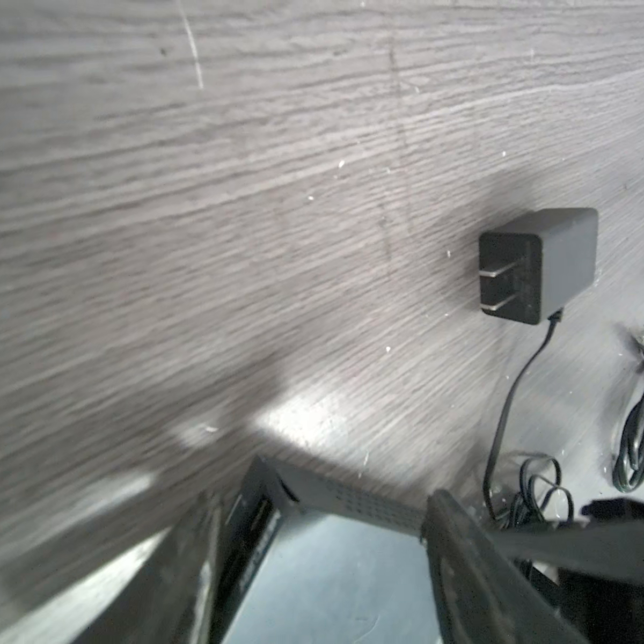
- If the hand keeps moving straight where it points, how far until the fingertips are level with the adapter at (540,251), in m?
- 0.071 m
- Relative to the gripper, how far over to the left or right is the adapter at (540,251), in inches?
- right by 3.4 in
